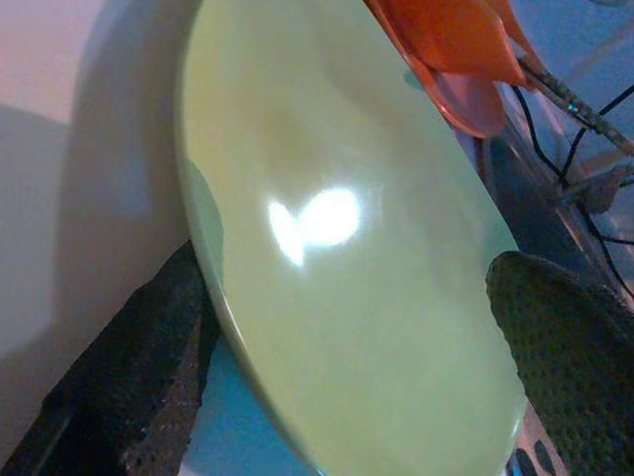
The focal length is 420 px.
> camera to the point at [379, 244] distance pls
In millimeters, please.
~163mm
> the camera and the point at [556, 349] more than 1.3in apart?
Yes
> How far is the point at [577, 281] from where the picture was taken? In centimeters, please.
~7.9cm
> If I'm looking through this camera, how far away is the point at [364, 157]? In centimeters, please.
~17.7cm
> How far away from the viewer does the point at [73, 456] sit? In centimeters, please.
~5.3cm
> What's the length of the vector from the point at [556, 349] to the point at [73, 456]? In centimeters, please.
~8.0cm
